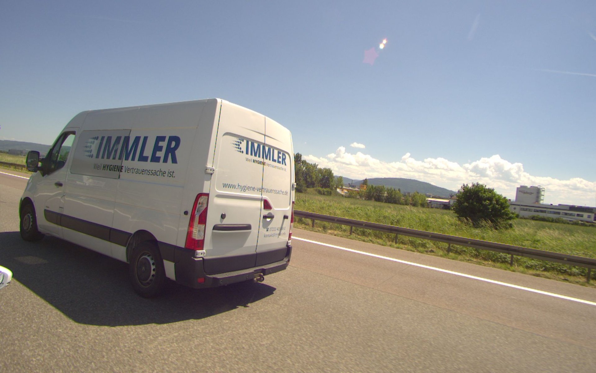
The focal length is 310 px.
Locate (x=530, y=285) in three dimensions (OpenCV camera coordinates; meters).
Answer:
(6.00, 2.27, 7.95)

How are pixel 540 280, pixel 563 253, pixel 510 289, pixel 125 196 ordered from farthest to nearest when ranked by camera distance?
pixel 563 253 → pixel 540 280 → pixel 510 289 → pixel 125 196

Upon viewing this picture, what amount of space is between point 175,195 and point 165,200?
0.19m

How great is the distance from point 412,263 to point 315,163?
6699mm

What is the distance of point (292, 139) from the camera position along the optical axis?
3224 mm

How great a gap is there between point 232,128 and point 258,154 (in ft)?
1.64

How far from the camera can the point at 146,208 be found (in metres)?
3.76

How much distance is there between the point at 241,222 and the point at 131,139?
7.66 ft

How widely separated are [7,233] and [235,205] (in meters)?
6.08

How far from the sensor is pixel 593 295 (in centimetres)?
777

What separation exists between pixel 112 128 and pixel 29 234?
368cm

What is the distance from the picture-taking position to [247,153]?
3101 millimetres

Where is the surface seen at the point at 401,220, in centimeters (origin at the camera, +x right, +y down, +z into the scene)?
(530, 128, 1589)

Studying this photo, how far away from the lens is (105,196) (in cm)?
428

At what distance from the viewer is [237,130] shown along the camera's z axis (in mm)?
3239

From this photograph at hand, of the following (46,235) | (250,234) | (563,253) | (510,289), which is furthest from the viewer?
(563,253)

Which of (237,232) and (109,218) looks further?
(109,218)

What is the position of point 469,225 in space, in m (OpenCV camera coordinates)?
(8.96, 1.56, 16.11)

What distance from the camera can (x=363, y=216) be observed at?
1698 cm

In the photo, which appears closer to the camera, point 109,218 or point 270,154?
point 270,154

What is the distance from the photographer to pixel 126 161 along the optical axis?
413 centimetres

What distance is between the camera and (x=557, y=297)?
7.42m

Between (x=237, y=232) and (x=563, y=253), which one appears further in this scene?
(x=563, y=253)
